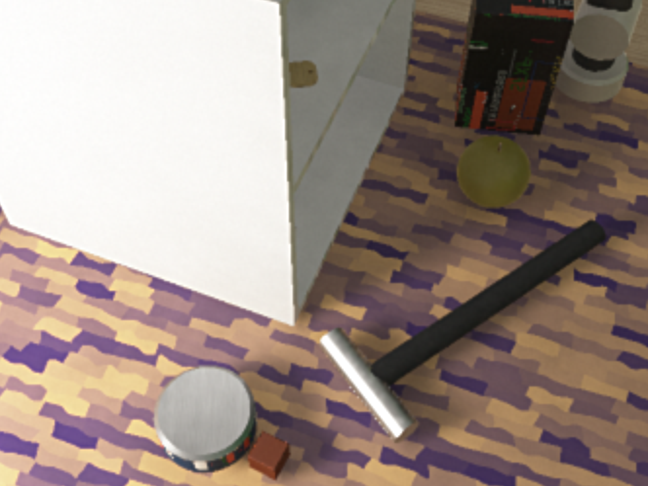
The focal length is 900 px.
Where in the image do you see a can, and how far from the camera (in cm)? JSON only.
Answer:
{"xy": [205, 418], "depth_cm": 75.3}

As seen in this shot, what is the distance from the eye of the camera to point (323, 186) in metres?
0.918

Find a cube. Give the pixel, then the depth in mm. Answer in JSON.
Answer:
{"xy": [268, 455], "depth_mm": 746}

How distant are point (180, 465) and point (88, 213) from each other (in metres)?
0.240

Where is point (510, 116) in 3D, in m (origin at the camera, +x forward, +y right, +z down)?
(0.951, 0.198, -0.135)

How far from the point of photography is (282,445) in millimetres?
751

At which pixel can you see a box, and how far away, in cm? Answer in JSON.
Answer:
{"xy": [514, 49], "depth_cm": 87.2}

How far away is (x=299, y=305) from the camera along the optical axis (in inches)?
33.11

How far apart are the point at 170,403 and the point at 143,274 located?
0.159m

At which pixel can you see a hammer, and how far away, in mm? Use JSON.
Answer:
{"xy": [445, 332], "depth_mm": 810}

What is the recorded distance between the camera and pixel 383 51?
960 mm

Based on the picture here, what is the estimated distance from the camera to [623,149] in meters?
0.961

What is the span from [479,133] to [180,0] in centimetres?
49.8

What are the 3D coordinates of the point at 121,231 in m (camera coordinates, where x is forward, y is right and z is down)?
(0.822, -0.184, -0.011)

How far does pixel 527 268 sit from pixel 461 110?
0.661 ft

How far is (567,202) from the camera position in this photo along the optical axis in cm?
92.2

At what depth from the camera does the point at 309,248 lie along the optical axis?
2.874 ft

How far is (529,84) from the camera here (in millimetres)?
909
